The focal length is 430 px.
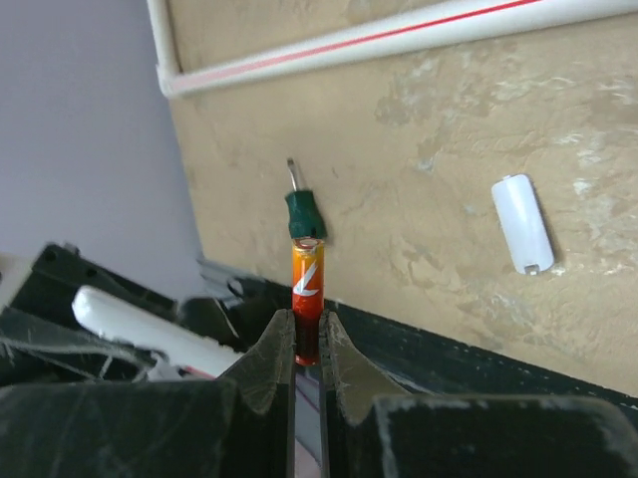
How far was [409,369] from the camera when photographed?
1.323ft

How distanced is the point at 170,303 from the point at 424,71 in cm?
24.5

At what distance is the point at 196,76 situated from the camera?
1.841 feet

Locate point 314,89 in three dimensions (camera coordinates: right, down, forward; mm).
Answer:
(-5, -141, 408)

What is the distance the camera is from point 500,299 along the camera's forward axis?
0.302 m

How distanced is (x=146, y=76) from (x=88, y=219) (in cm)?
26.5

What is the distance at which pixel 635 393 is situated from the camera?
0.245 metres

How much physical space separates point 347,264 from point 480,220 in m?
0.166

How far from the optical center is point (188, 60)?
622 mm

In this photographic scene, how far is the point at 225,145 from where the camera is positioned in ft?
1.959

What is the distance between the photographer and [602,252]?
0.240 m

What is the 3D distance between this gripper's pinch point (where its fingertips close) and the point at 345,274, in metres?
0.298

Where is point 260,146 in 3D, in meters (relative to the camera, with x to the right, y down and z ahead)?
(-0.070, -0.110, 0.520)

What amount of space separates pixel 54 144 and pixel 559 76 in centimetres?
70.6

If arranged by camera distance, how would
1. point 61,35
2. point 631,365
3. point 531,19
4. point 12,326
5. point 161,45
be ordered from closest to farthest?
point 531,19 → point 631,365 → point 12,326 → point 161,45 → point 61,35

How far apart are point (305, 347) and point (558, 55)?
0.222m

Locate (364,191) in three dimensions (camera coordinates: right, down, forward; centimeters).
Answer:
(4.0, -4.2, 38.9)

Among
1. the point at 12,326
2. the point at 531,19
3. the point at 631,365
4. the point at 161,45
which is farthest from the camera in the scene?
the point at 161,45

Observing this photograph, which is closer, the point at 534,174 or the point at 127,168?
the point at 534,174

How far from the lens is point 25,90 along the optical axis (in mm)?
649

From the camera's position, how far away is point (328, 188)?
1.413 feet

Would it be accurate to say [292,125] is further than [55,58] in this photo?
No

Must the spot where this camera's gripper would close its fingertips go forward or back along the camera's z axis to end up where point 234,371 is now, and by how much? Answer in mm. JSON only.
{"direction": "back", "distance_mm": 60}

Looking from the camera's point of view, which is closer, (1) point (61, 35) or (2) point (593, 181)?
(2) point (593, 181)

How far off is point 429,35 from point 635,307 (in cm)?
19.7

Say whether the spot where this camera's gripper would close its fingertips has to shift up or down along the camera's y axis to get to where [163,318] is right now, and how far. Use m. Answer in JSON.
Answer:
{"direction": "down", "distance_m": 0.021}

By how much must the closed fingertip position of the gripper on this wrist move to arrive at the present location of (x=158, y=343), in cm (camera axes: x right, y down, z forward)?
(-9.1, 3.3, 10.4)
